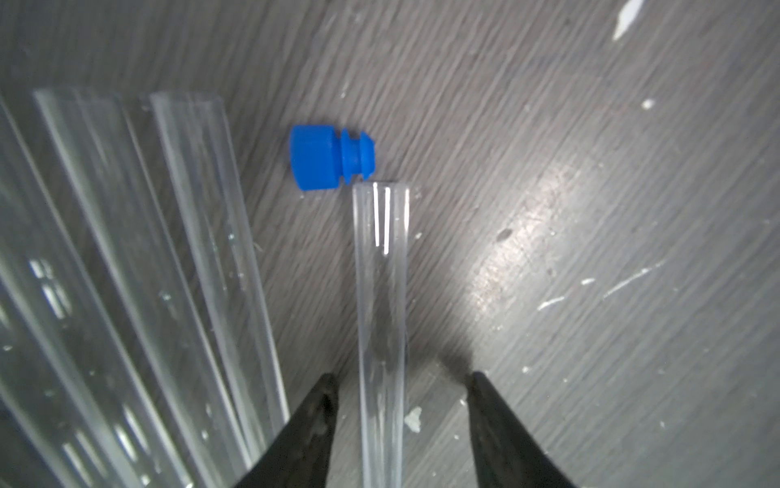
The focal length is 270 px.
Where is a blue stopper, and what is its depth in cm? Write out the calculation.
Location: (326, 156)
Opposite edges: (290, 157), (374, 157)
Apparent size = 374 - 290 = 84 px
Real size ~ 2.1 cm
Distance = focal length * real size / apparent size = 270 * 2.1 / 84 = 6.8 cm
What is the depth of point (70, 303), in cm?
9.0
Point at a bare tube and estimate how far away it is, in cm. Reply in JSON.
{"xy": [96, 144], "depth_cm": 7.9}
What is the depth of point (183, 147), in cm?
7.9
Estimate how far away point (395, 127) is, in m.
0.078
